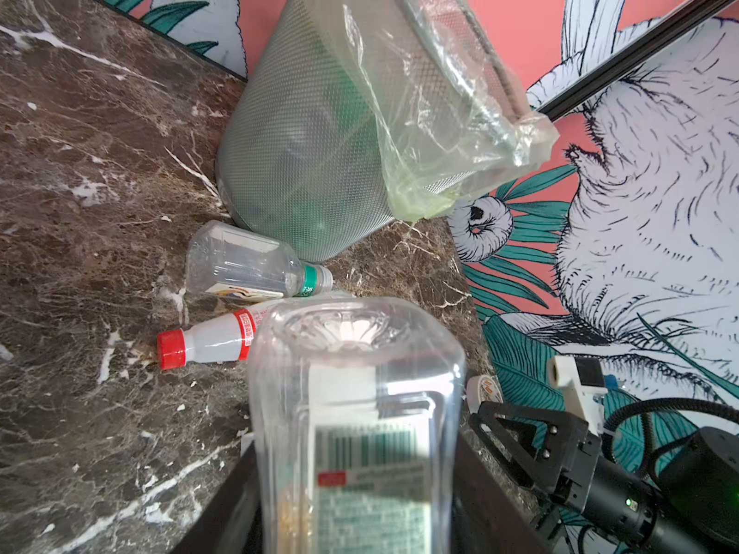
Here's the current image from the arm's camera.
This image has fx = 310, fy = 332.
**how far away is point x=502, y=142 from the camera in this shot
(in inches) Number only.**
8.9

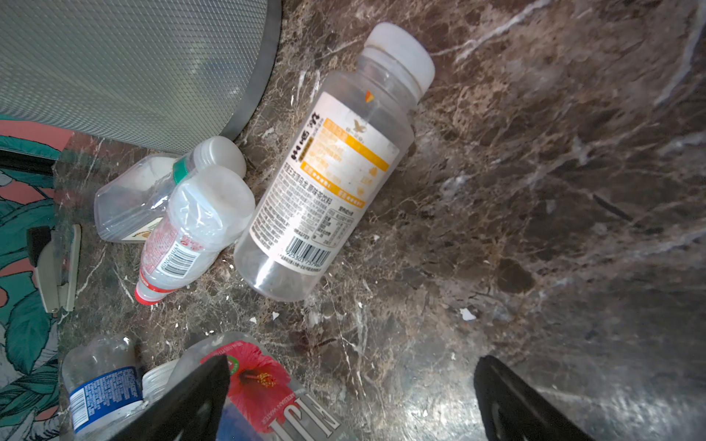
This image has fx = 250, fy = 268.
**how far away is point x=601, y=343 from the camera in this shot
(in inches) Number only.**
4.3

